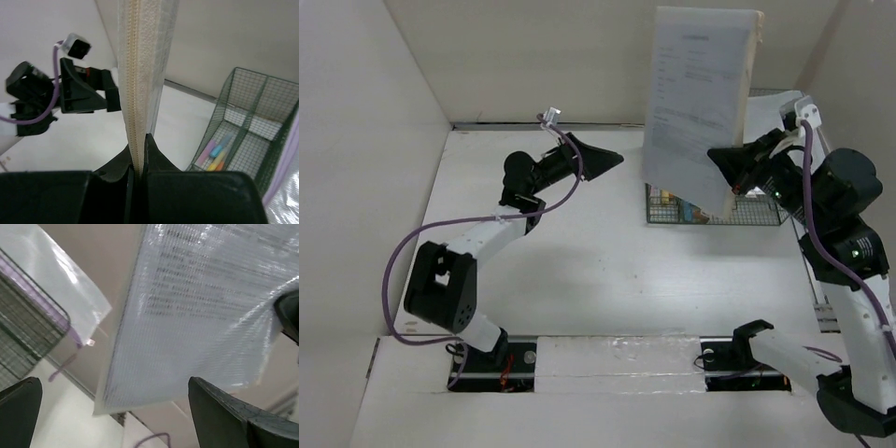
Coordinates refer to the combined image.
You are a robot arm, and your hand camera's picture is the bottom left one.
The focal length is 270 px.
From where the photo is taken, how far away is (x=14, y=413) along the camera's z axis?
0.106m

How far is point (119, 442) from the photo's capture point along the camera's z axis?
71.2 centimetres

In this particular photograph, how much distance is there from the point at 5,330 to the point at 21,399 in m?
0.623

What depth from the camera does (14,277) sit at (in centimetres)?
39.8

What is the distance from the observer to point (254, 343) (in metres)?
0.282

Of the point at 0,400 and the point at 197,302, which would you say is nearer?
the point at 0,400

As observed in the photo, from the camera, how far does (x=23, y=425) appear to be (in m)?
0.115

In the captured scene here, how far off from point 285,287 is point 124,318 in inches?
7.17

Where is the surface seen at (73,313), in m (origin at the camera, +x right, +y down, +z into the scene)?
(-0.144, -0.043, 0.497)

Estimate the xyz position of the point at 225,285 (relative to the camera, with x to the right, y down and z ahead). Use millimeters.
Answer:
(62, -41, 227)

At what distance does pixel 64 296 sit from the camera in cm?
49.8

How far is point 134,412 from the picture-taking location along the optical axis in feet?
2.844

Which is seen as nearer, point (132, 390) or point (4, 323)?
point (132, 390)

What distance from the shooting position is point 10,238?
0.453 metres

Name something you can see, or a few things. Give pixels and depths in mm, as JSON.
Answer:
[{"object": "pouch", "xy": [217, 287], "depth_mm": 221}, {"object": "purple zip", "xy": [11, 271], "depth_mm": 397}]

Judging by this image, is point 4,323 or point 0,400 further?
point 4,323

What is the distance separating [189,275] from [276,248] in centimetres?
9.9

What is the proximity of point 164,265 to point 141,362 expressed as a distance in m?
0.071
